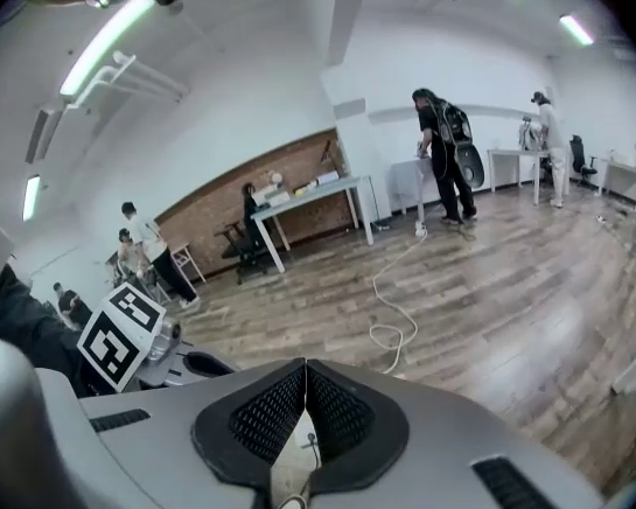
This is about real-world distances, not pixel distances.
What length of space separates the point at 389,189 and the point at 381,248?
3.660 feet

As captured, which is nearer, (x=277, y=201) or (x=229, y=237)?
(x=277, y=201)

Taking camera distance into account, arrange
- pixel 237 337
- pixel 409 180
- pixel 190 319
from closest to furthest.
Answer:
pixel 237 337
pixel 190 319
pixel 409 180

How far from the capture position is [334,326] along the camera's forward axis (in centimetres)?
110.5

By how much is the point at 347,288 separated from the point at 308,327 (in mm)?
462

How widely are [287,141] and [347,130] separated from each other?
0.76 m

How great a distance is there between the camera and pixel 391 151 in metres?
2.21

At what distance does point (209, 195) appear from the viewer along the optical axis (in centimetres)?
228.0

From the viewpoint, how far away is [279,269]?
206.8 cm

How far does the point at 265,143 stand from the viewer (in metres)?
2.03

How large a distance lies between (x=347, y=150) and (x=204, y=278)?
3009 mm

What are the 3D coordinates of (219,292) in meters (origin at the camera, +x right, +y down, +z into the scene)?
(-1.313, 0.494, 2.115)

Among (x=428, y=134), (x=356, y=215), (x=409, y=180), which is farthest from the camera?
(x=356, y=215)

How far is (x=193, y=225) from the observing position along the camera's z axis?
7.908 ft

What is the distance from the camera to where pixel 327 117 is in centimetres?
194.6

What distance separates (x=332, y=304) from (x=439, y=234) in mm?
1436

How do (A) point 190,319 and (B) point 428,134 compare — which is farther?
(A) point 190,319

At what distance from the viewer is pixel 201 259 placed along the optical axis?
103.88 inches

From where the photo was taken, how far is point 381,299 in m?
1.19

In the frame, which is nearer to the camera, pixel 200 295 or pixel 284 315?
pixel 284 315

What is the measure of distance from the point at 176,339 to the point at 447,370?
1.00 metres

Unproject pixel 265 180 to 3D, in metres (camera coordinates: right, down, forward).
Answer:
(-0.715, -1.036, 2.296)

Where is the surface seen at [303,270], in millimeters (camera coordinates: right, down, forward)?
(-156, 176, 1951)
